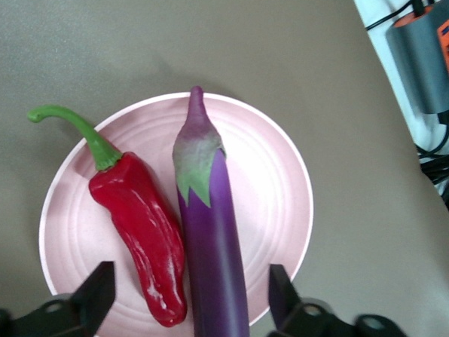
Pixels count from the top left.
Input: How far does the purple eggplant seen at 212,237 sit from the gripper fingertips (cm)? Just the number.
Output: 3.2
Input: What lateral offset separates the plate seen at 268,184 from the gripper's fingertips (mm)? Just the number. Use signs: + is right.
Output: 59
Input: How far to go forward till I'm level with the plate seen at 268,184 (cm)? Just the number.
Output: 8.3
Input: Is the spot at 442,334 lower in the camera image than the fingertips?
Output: yes
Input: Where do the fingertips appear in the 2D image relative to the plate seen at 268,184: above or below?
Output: below
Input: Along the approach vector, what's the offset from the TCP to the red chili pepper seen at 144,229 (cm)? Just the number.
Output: 2.3
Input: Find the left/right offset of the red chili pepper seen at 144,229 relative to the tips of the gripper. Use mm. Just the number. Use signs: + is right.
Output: -32
